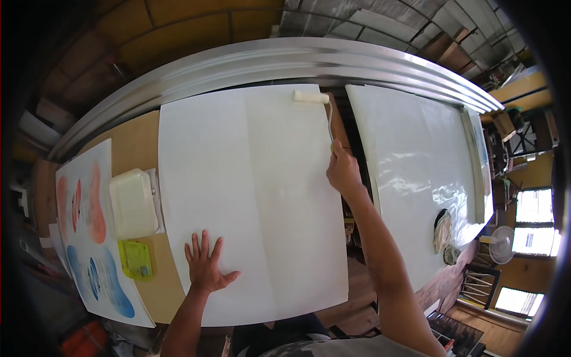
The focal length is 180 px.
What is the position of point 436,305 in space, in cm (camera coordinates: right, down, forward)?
(215.0, 170.9, 153.1)

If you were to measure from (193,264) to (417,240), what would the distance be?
0.745 meters

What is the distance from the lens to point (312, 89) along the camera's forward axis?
0.508 metres

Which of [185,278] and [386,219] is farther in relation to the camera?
[386,219]

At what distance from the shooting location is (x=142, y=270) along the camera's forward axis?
0.394 m

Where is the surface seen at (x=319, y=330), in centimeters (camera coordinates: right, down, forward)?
(11.8, 53.5, 52.0)

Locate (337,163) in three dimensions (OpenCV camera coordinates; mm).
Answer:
(114, -56, 408)

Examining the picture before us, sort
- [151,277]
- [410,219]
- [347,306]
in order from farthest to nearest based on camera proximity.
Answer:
[347,306] > [410,219] > [151,277]

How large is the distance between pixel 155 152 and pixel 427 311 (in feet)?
10.342

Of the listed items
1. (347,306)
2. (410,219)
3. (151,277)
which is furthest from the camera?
(347,306)

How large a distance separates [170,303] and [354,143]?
86.9cm

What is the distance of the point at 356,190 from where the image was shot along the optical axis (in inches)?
14.82

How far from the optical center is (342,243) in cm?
51.5

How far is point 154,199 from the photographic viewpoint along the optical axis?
1.372 feet

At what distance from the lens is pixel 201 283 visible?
0.401 meters

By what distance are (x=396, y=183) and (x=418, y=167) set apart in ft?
0.465

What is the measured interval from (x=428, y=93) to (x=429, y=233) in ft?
2.050

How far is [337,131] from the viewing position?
21.84 inches

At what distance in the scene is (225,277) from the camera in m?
0.437

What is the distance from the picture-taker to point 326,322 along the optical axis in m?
1.220

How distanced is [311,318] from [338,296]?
16.7cm

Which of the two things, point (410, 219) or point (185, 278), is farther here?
point (410, 219)
